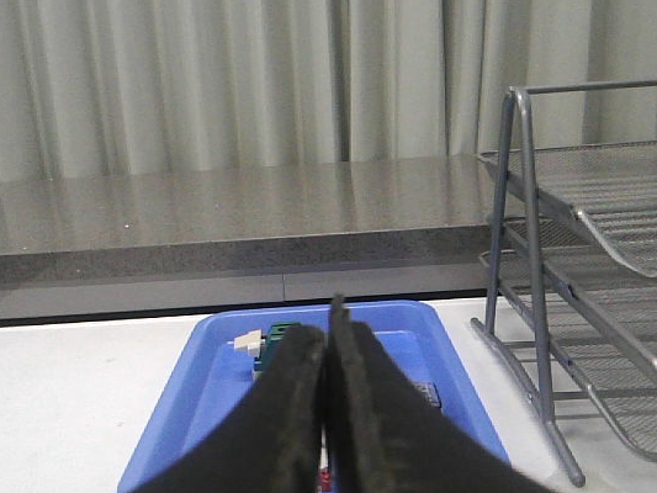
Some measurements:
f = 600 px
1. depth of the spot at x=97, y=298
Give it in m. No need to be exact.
I'd say 0.77 m.
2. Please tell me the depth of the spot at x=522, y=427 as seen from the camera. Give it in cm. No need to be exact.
Estimated at 50 cm.
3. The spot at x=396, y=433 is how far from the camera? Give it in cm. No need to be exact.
It's roughly 8 cm from the lens.
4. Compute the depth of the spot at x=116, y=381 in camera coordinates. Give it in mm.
The camera is 617 mm from the spot at x=116, y=381.
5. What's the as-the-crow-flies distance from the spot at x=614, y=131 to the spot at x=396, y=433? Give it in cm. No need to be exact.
That's roughly 141 cm.
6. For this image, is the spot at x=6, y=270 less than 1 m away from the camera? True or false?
True.
